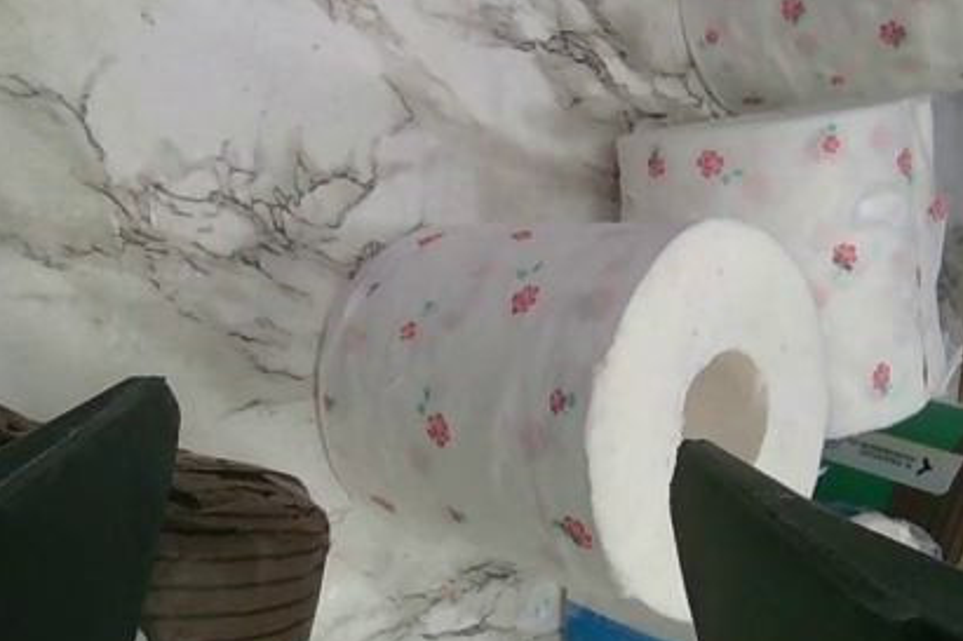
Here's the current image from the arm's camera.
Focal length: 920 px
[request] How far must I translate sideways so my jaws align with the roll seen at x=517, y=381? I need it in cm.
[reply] Looks like 2.4 cm to the right.
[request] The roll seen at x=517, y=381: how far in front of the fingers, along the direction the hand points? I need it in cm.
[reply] 5.8 cm.
